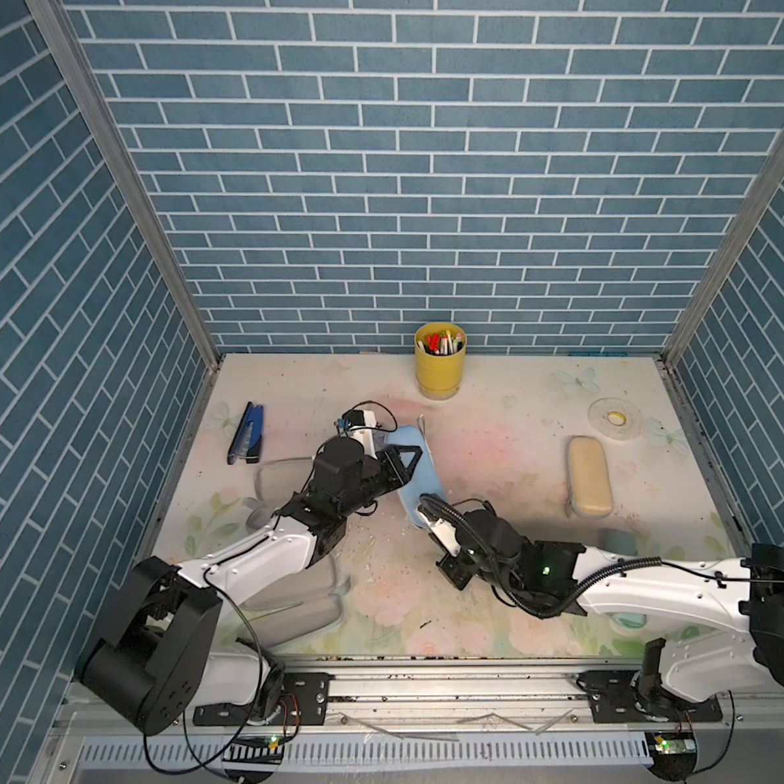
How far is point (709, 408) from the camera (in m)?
1.13
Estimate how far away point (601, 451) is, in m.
1.02
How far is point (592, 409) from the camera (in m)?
1.13
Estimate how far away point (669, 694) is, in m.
0.64
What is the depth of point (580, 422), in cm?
111.3
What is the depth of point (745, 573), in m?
0.47
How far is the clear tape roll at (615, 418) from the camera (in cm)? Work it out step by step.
Physical size ≈ 12.3 cm
Endpoints: (588, 418), (642, 418)
Apparent size = 642 - 588 = 54 px
Focal length ≈ 480 px
Distance from the camera = focal length * physical size / apparent size = 480 * 12.3 / 54 = 109.3 cm
